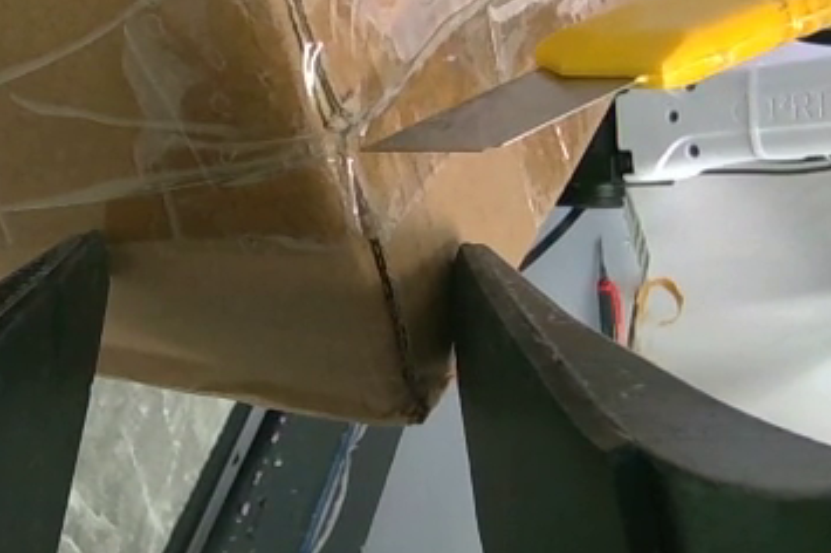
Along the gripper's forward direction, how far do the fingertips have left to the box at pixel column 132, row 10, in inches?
0.4 inches
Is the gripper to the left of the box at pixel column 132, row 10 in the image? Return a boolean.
False
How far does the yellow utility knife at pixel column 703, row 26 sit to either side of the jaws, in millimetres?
Right by 59 millimetres
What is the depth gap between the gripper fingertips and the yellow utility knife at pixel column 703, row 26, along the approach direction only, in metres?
0.010 metres
